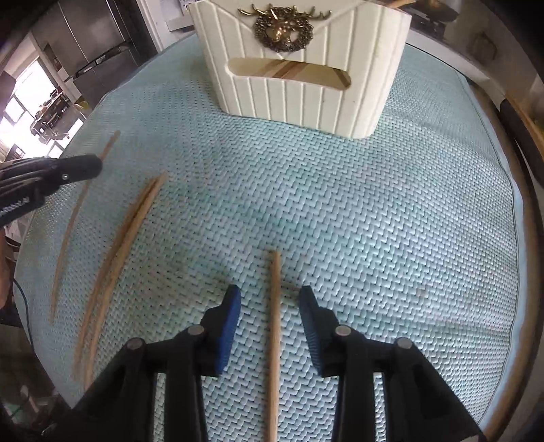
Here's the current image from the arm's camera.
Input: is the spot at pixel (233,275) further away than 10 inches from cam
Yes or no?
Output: no
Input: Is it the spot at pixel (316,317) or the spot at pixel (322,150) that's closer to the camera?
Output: the spot at pixel (316,317)
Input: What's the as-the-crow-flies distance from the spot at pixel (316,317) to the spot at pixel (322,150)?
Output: approximately 5.4 inches
